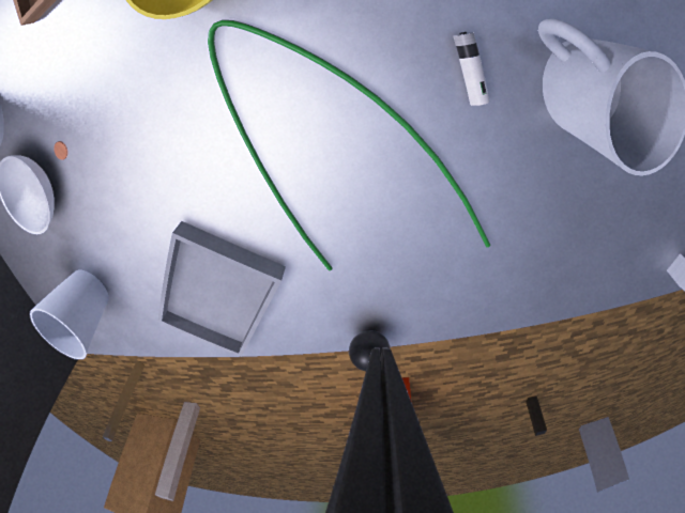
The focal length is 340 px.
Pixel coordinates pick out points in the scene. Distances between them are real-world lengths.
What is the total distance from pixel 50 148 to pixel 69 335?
0.231 m

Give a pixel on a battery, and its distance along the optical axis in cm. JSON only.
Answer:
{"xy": [472, 68], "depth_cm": 18.6}

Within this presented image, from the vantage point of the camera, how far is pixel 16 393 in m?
0.313

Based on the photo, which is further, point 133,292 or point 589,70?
point 133,292

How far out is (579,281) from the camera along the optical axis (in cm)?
30.7

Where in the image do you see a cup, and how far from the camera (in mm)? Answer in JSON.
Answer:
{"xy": [74, 311], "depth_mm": 286}

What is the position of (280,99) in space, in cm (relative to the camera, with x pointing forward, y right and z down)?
(21.9, -4.3, -11.1)

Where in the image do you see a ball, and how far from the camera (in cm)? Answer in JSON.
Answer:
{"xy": [364, 347], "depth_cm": 32.7}

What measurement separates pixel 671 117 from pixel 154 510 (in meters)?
2.832

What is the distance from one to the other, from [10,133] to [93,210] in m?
0.146

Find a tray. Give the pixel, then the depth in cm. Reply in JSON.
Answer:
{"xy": [215, 289], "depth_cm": 32.9}

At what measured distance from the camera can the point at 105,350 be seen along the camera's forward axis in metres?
0.436

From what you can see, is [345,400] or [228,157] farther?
[345,400]

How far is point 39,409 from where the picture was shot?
34.7 cm

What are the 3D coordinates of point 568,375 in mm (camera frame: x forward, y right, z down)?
(1628, 1356, 715)

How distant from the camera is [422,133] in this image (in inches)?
9.04

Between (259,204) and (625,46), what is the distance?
0.292 m

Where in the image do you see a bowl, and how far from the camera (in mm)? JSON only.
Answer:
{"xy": [26, 193], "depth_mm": 261}

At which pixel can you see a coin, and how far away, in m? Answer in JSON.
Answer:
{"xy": [60, 150], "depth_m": 0.236}

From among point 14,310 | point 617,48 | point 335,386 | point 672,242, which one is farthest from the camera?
point 335,386

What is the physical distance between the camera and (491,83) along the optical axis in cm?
20.2

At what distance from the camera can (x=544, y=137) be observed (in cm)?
22.1

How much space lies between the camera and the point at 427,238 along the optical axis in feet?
0.935
